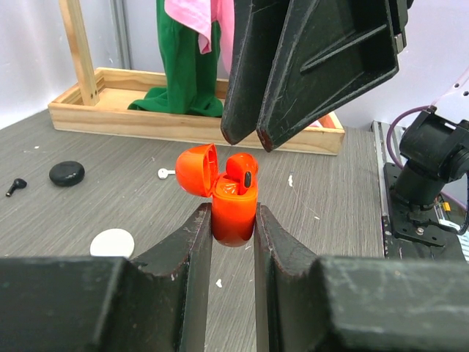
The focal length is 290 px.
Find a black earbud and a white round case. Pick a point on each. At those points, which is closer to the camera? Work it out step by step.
Black earbud: pixel (15, 186), depth ≈ 41.9 cm
White round case: pixel (113, 243), depth ≈ 34.3 cm
Depths: 34.3 < 41.9
Answer: white round case
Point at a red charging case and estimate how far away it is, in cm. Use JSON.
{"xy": [234, 220], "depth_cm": 12.4}
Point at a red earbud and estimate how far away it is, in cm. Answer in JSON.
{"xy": [242, 167], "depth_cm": 12.5}
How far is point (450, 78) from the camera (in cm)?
64.0
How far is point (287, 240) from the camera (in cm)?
9.5
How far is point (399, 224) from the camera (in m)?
0.421
